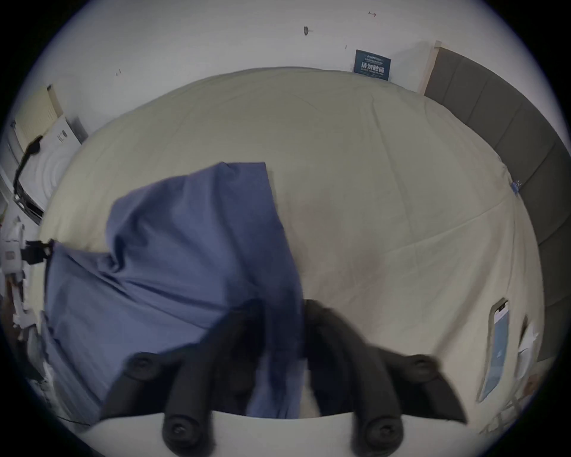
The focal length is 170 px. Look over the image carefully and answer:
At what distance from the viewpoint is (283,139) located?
18.4cm

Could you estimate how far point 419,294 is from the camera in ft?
0.33

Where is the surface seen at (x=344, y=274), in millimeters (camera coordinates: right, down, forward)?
(43, 33, 115)

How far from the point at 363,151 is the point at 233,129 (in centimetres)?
17.4

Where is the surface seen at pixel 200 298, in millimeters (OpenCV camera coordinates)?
(-95, 77, 162)

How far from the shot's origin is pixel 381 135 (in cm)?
19.1

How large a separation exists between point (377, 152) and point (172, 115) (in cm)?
41.1

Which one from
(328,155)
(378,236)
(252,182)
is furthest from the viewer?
(252,182)

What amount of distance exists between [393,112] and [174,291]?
46.7 centimetres

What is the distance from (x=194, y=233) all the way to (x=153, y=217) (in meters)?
0.09

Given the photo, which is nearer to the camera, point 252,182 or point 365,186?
point 365,186

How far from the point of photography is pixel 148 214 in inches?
7.95

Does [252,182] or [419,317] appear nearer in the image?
[419,317]

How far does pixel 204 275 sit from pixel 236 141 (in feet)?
0.54

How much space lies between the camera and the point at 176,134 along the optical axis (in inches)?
8.45

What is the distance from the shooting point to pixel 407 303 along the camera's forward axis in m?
0.10

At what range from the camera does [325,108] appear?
22.8 cm

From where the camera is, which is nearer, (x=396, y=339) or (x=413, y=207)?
(x=396, y=339)

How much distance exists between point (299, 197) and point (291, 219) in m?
0.02

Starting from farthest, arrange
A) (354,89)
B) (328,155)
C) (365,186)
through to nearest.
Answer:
(354,89) > (328,155) > (365,186)

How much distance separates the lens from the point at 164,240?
7.43 inches

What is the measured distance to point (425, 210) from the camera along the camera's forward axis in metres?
0.13

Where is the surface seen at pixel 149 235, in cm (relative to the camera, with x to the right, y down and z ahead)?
(-19.4, 0.9, 19.0)
